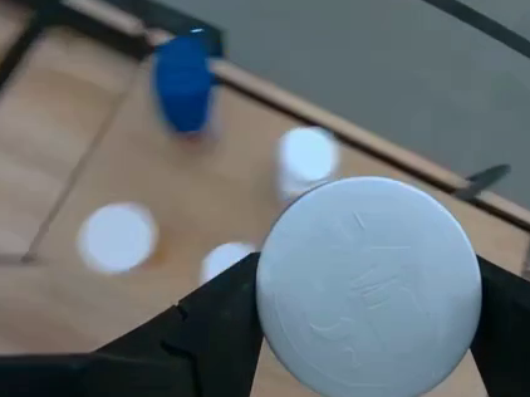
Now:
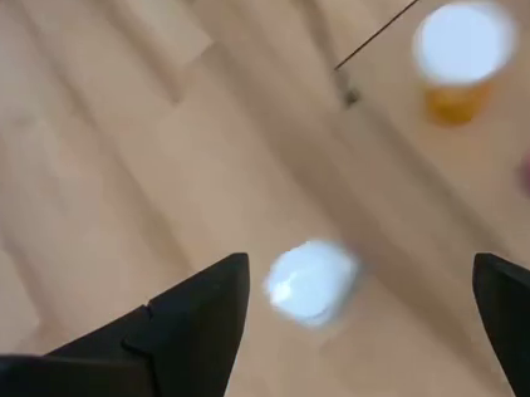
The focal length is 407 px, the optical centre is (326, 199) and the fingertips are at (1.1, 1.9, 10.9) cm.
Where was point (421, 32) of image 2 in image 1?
[86, 237]
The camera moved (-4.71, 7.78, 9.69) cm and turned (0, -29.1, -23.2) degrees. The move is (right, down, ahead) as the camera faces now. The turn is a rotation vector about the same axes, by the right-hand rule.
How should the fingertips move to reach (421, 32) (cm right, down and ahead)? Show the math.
Match in image 1: (86, 237)
Lens distortion: small
Without the rotation = (86, 237) rotated by (0, 29.1, 23.2) degrees = (315, 186)
Parallax in y = 186 - 32 = 154 px
Pixels from centre = 186 - 199 = -13 px
Depth = (focal length · move down - pixels from centre · move ahead) / parallax = (407 · 7.78 - (-13) · 9.69) / 154 = (3166.46 - (-125.97)) / 154 = 3292.43 / 154 = 21.4 cm
Right of the camera = (x - centre x) · depth / focal length = (421 - 326) · 21.4 / 407 = 5.0 cm
Down from the camera = (y - centre y) · depth / focal length = (32 - 199) · 21.4 / 407 = -8.8 cm
From the fingertips = (right, down, depth) - fingertips = (5.0, -8.8, 21.4) - (1.1, 1.9, 10.9) = (3.9, -10.7, 10.5) cm
Would the fingertips close on that exact spot? no
